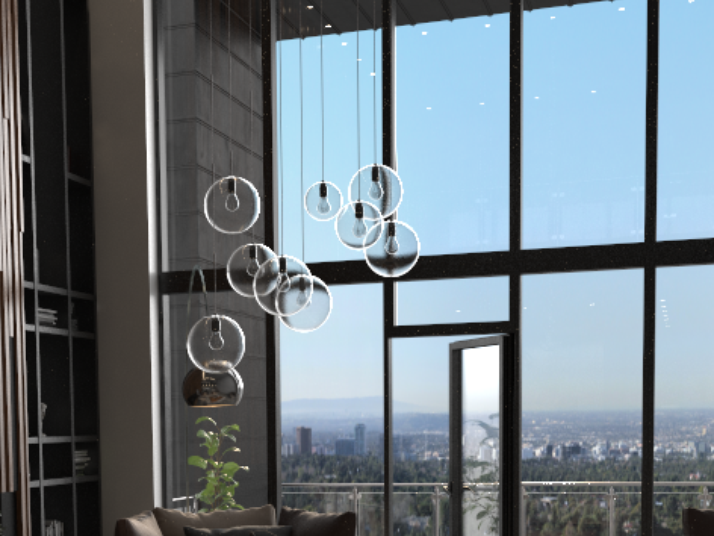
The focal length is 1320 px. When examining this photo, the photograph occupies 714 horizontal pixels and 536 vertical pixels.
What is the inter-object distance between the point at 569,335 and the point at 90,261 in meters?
3.44

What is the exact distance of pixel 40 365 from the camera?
30.4 feet

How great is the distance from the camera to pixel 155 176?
32.5 feet

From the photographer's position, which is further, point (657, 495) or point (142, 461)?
point (142, 461)

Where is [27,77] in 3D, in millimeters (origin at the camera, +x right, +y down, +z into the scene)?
(-2164, -1239, 8940)

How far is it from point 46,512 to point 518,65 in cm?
440

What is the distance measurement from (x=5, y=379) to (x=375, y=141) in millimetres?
3198

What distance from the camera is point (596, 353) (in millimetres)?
9150

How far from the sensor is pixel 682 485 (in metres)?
8.92

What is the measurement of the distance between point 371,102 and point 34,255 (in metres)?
2.59

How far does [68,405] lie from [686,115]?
4496mm

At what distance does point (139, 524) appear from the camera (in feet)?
24.0

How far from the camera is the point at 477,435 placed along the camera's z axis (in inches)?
380

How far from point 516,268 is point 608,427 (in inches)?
48.3

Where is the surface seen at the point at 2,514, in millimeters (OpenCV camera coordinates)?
(-2158, 1465, 7835)

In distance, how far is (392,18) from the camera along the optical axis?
9.63 metres

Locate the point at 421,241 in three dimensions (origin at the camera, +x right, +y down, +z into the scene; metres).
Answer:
(0.43, -0.17, 9.50)

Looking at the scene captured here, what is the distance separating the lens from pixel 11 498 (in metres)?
7.96

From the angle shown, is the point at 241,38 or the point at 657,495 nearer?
the point at 657,495

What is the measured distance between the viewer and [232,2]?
10.0 meters

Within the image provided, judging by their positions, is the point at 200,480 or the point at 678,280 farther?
the point at 200,480
